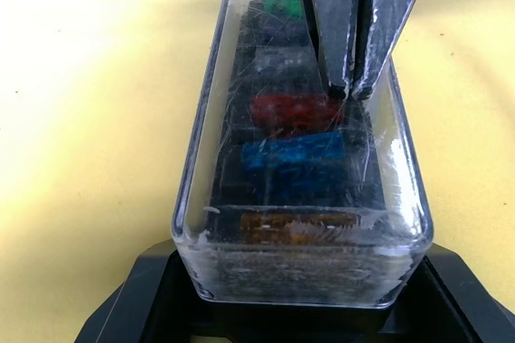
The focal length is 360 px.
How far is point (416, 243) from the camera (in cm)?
5.5
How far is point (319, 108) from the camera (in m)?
0.070
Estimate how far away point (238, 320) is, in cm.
7.3
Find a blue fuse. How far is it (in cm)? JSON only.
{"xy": [301, 171], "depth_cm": 6.3}
